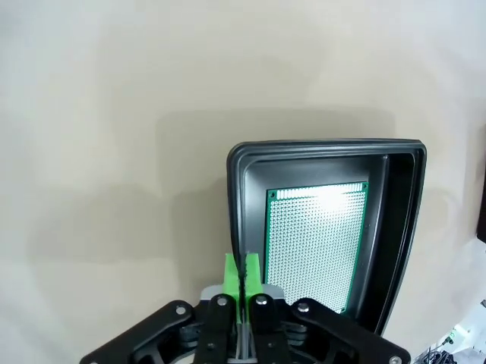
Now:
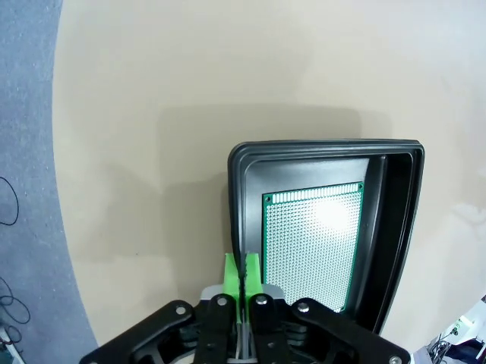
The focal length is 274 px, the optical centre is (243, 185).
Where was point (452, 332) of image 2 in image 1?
[447, 341]
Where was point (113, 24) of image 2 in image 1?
out of view
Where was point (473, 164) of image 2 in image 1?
hidden
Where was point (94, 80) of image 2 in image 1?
out of view
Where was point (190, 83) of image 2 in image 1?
out of view
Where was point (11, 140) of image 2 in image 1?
out of view
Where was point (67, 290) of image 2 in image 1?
hidden
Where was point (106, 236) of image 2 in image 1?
out of view
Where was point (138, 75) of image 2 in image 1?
out of view
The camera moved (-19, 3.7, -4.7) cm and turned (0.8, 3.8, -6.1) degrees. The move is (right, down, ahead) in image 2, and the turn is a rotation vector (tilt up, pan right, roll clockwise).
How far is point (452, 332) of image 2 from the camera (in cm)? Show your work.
Same point in image 1: (447, 341)
Lens distortion: too large to triangulate
Depth ≈ 60.9 cm
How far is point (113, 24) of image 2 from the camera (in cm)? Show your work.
Same point in image 1: out of view, so can't triangulate
Depth ≈ 12.0 cm
